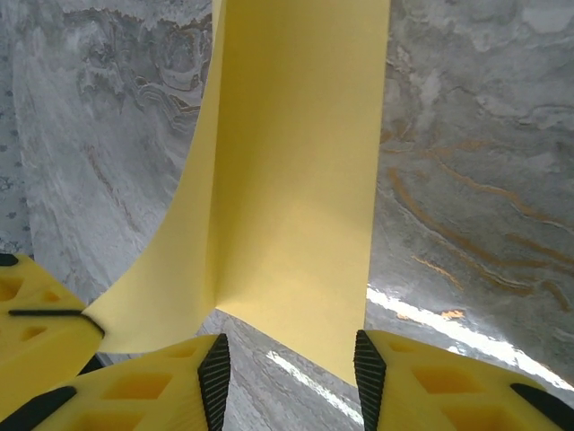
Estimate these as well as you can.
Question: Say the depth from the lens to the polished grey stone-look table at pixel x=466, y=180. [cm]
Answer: About 10.0cm.

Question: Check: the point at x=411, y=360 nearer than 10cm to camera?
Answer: Yes.

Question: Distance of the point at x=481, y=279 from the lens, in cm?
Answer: About 10.1cm.

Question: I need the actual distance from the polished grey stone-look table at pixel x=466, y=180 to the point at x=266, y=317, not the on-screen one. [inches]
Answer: roughly 4.5in

